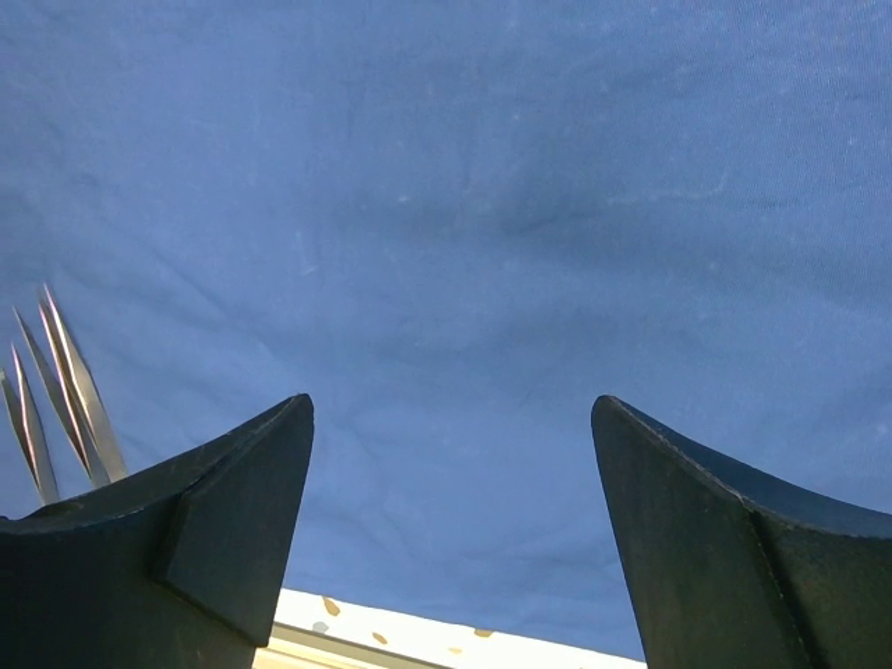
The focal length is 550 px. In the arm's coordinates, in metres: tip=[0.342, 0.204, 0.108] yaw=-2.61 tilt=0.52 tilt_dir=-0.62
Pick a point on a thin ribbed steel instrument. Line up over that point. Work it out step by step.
Thin ribbed steel instrument: at (73, 390)
Where the gripper would land: (502, 304)
Error right in the image ≈ -0.245 m
Error up in the image ≈ -0.072 m
Image right, in the arm's axes = (cos(yaw), sin(yaw)) = (cos(-2.61), sin(-2.61)) = (-0.862, -0.507)
Image up, in the arm's axes = (-sin(yaw), cos(yaw)) = (0.507, -0.862)
Move = error right · image right + error up · image up = -0.245 · (-0.862, -0.507) + (-0.072) · (0.507, -0.862) = (0.175, 0.186) m
Goal = tip + move = (0.342, 0.204) + (0.175, 0.186) = (0.517, 0.390) m
Length of the move = √(0.175² + 0.186²) = 0.255 m
Lined up to begin with (within 0.02 m)? 0.255 ≥ 0.02, so no
